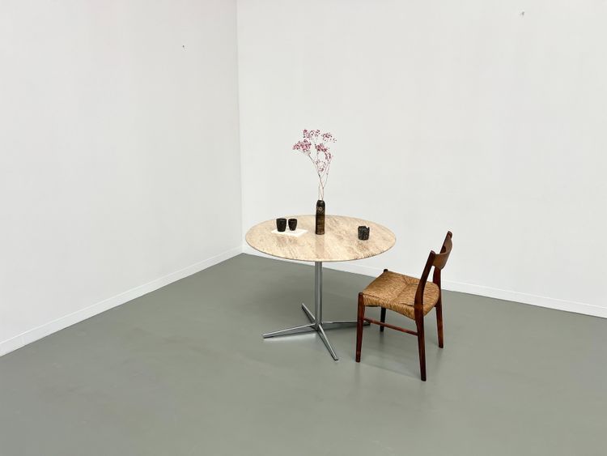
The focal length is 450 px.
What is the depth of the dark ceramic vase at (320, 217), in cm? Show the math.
Edges: (320, 199), (319, 235)
Actual size ≈ 24.5 cm
Apparent size = √((320 - 319)² + (235 - 199)²) = 36 px
Depth = focal length × actual size / apparent size = 450 × 24.5 / 36 = 306.2 cm
